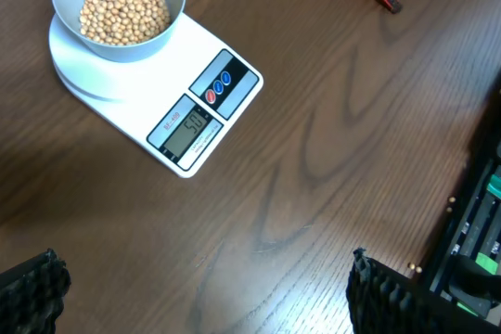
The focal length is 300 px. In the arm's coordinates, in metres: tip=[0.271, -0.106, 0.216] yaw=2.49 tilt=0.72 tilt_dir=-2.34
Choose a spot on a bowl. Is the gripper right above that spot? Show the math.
Bowl: at (126, 54)
Spot straight below the gripper: (185, 254)
Gap right in the picture ≈ -0.063 m
Gap up in the picture ≈ 0.181 m
Picture right, in the arm's axes = (cos(yaw), sin(yaw)) = (cos(2.49), sin(2.49)) = (-0.795, 0.606)
Picture up, in the arm's axes = (-sin(yaw), cos(yaw)) = (-0.606, -0.795)
Move = gap right * picture right + gap up * picture up = -0.063 * (-0.795, 0.606) + 0.181 * (-0.606, -0.795) = (-0.060, -0.182) m
Goal = tip + move = (0.271, -0.106) + (-0.060, -0.182) = (0.211, -0.288) m
Length of the move = sqrt((-0.060)^2 + (-0.182)^2) = 0.192 m
Lined up (within 0.02 m)? 0.192 >= 0.02, so no
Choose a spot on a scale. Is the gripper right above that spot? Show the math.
Scale: at (173, 97)
Spot straight below the gripper: (185, 254)
Gap right in the picture ≈ -0.018 m
Gap up in the picture ≈ 0.162 m
Picture right, in the arm's axes = (cos(yaw), sin(yaw)) = (cos(2.49), sin(2.49)) = (-0.795, 0.606)
Picture up, in the arm's axes = (-sin(yaw), cos(yaw)) = (-0.606, -0.795)
Move = gap right * picture right + gap up * picture up = -0.018 * (-0.795, 0.606) + 0.162 * (-0.606, -0.795) = (-0.084, -0.140) m
Goal = tip + move = (0.271, -0.106) + (-0.084, -0.140) = (0.187, -0.246) m
Length of the move = sqrt((-0.084)^2 + (-0.140)^2) = 0.163 m
Lined up (within 0.02 m)? 0.163 >= 0.02, so no
